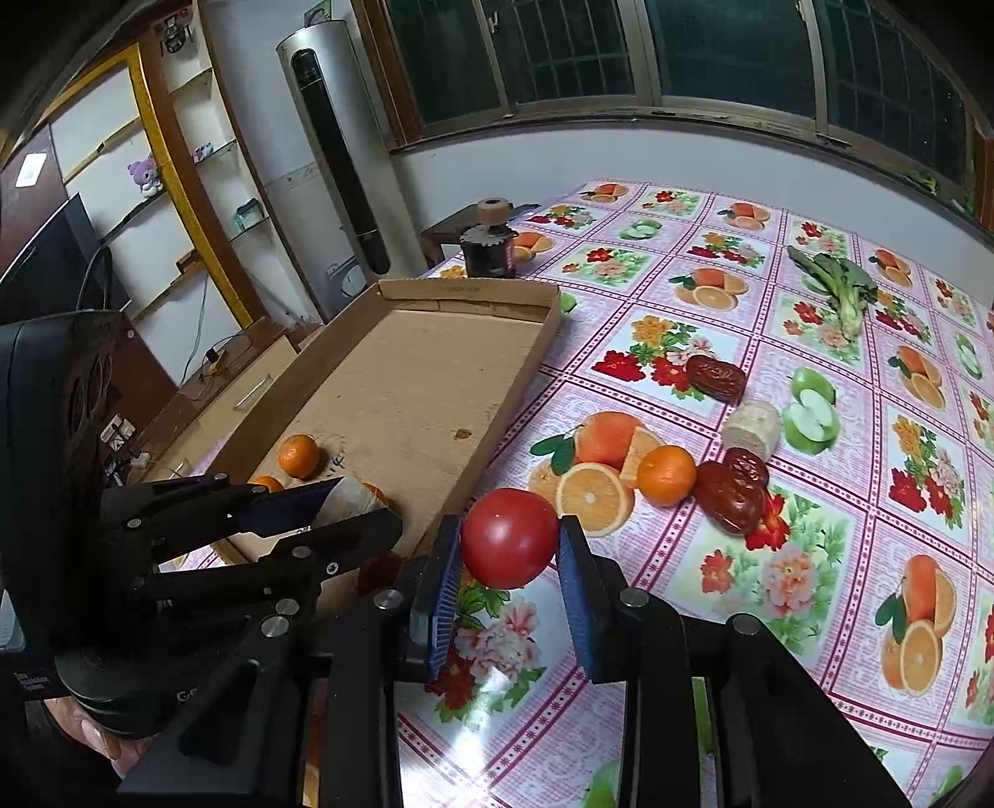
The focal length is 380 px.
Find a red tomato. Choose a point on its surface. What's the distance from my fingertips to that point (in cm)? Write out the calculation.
Where the fingertips would meet: at (510, 533), depth: about 12.9 cm
Red tomato: at (512, 528), depth: about 10.7 cm
Ahead = object depth - fingertip depth = 10.7 - 12.9 = -2.2 cm
Right of the fingertips: about 0.0 cm
Down from the fingertips: about -0.8 cm
Straight-line distance = sqrt(ahead^2 + right^2 + down^2) = sqrt((-2.2)^2 + 0.0^2 + (-0.8)^2) = 2.3 cm
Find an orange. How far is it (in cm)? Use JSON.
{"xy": [668, 472], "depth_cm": 18.5}
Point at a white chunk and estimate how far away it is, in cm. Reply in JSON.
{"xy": [750, 427], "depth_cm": 18.6}
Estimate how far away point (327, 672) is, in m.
0.06
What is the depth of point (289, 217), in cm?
160.0
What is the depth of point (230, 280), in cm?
146.6
